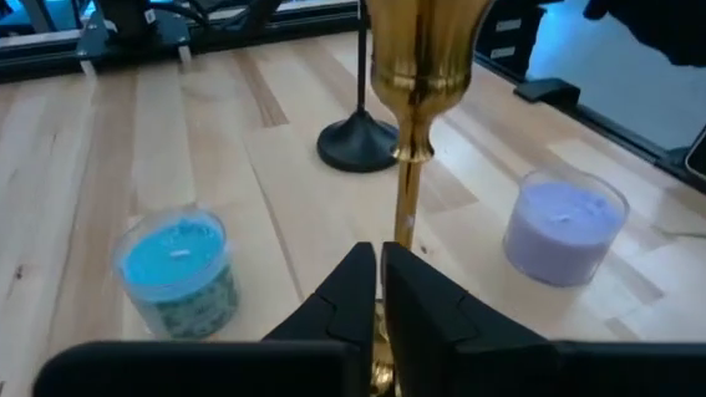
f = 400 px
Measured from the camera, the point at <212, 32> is 49.8 centimetres away.
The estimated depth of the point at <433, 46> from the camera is 8.1 centimetres.
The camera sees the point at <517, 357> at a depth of 4.1 centimetres.
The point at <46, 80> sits 44.6 centimetres from the camera.
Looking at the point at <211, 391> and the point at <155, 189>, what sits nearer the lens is the point at <211, 391>.
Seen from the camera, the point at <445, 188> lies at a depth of 28.2 centimetres.
